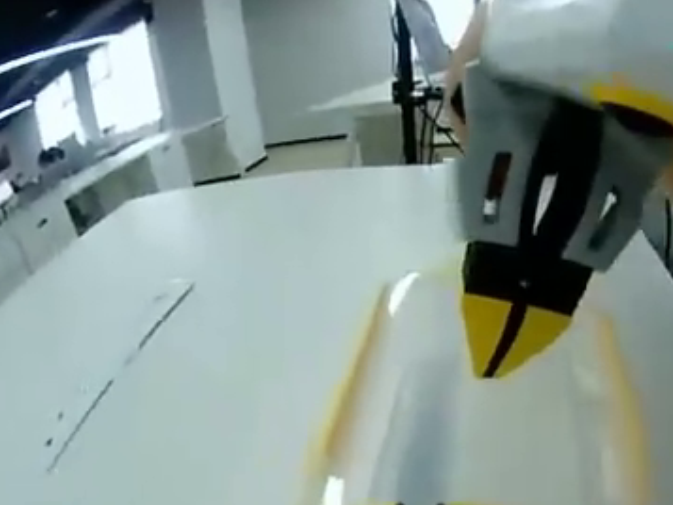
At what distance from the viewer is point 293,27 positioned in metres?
4.476

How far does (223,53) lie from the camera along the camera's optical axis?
388.3 centimetres

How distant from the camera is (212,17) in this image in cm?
361.0

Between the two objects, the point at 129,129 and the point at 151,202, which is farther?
the point at 129,129

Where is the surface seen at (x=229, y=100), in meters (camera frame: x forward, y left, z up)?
(4.048, 1.219, 1.671)

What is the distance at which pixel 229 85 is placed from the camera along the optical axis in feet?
13.265

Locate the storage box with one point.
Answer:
(368,415)

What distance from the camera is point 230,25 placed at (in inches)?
154.61

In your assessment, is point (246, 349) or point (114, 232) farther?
point (114, 232)

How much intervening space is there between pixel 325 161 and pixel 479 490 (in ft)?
13.360

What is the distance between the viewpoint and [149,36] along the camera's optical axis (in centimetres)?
442.6

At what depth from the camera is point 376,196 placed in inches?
25.19

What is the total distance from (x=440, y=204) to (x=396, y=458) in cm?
42.0

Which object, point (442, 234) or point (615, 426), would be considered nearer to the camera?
point (615, 426)

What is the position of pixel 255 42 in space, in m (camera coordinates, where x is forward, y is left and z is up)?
(4.664, 1.170, 2.771)

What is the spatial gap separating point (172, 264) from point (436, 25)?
2.948ft

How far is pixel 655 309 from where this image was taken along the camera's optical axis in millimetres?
279

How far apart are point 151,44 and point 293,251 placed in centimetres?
551.2
